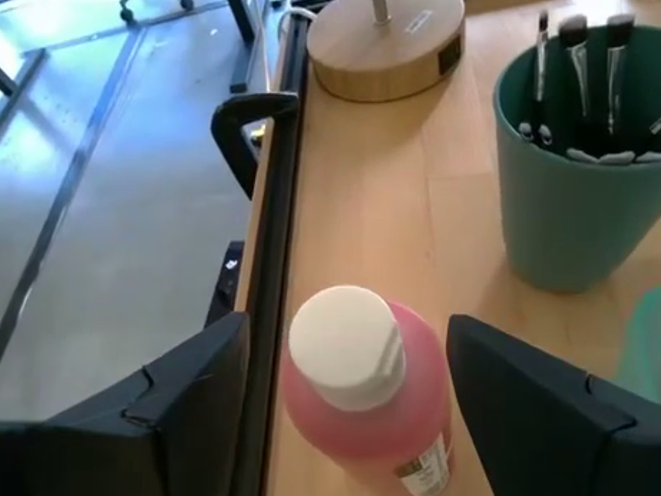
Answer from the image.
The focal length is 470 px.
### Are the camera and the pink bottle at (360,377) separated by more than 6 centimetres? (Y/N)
Y.

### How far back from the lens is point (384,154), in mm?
~368 millimetres.

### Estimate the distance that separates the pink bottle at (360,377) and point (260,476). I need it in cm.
~17.6 centimetres.

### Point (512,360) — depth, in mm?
~81 millimetres.

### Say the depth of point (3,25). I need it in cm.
~294.4 centimetres.

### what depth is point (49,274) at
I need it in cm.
~158.7 centimetres.

